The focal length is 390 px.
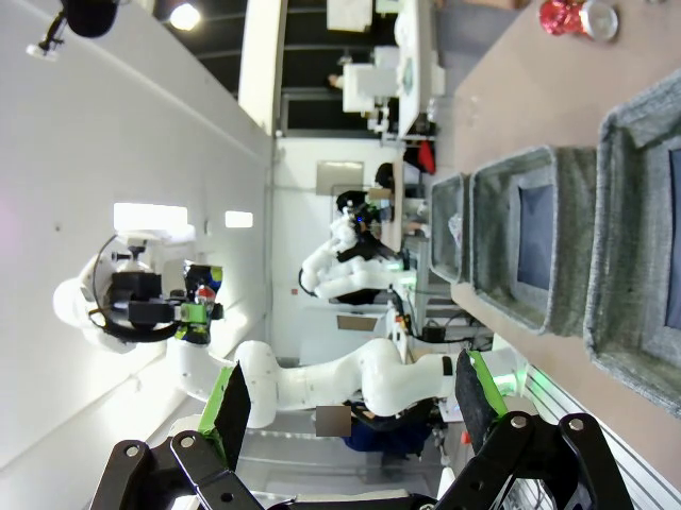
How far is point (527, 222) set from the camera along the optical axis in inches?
22.90

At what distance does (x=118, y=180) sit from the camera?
2.196 metres

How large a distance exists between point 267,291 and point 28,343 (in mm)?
4091

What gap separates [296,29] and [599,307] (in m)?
6.510

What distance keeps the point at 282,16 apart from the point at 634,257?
6.452 metres

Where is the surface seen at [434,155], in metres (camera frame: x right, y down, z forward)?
(1.204, -1.368, 4.623)

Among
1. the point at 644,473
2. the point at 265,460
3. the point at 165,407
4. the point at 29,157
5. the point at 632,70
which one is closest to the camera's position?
the point at 632,70

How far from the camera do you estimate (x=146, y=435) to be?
2.451 m

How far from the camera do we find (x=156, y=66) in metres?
2.374

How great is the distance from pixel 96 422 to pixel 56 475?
473mm

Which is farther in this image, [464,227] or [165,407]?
[165,407]

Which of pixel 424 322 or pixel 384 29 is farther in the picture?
pixel 384 29

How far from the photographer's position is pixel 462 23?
3.192 meters

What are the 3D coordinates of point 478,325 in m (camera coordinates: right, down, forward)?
(0.943, 0.404, 2.485)

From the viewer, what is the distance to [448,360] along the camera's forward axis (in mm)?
924

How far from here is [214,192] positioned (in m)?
3.675

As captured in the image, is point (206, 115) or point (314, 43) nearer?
point (206, 115)

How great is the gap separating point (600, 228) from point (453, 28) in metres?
4.147

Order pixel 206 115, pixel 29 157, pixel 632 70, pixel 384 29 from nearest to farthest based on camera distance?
pixel 632 70
pixel 29 157
pixel 206 115
pixel 384 29

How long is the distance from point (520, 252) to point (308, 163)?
5.222 meters

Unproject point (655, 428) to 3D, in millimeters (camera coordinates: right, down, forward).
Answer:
(299, 154, 253)

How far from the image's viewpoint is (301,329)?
5575mm

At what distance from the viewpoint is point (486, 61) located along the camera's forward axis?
744 mm
